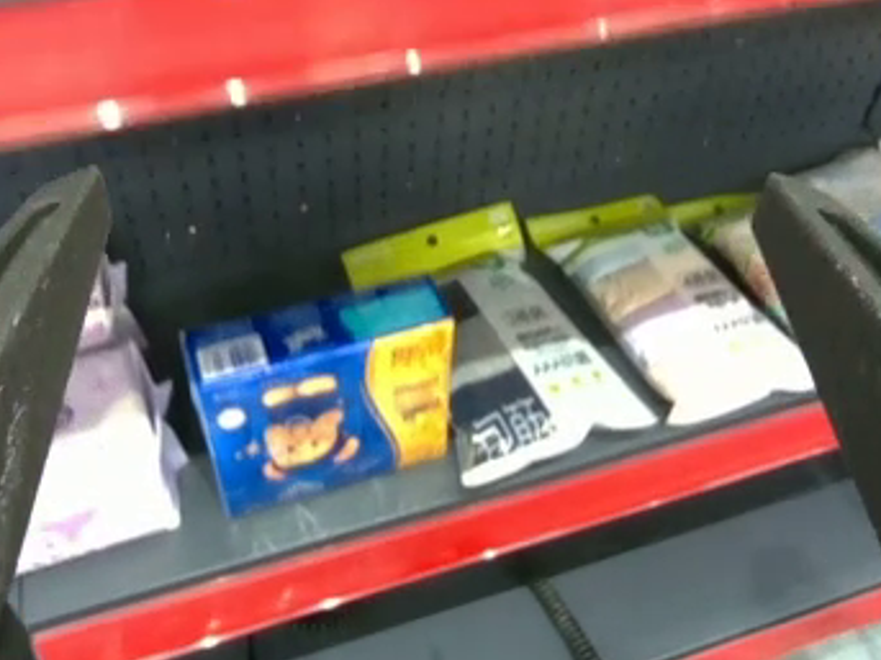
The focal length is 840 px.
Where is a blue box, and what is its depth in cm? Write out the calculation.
Pixel: (319, 376)
Endpoints: (205, 424), (450, 367)
Size in pixels = √((450 - 205)² + (424 - 367)²) = 252 px
True size ≈ 15.6 cm
Distance from the camera = focal length × true size / size in pixels = 840 × 15.6 / 252 = 52.0 cm
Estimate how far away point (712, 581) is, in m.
0.940
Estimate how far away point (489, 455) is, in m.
0.572
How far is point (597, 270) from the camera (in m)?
0.708
